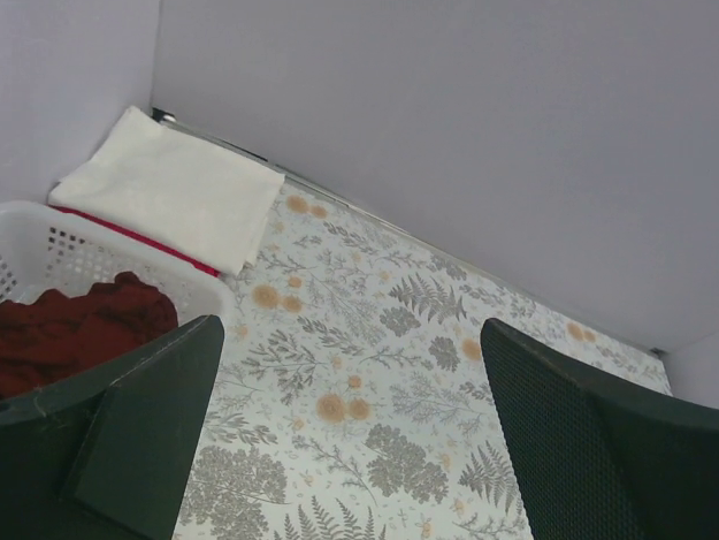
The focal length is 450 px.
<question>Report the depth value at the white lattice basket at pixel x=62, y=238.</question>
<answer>Looks like 47.7 cm.</answer>
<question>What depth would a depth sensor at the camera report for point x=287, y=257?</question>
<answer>The depth is 70.4 cm.</answer>
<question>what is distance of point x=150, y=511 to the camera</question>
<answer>I'd estimate 9.9 cm.</answer>
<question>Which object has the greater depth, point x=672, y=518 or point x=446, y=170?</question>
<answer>Point x=446, y=170 is further away.</answer>
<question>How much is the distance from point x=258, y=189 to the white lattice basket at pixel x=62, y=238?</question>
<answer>Around 28.8 cm, point to point.</answer>
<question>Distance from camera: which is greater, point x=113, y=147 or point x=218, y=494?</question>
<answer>That's point x=113, y=147.</answer>
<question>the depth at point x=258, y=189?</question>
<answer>Estimated at 69.5 cm.</answer>
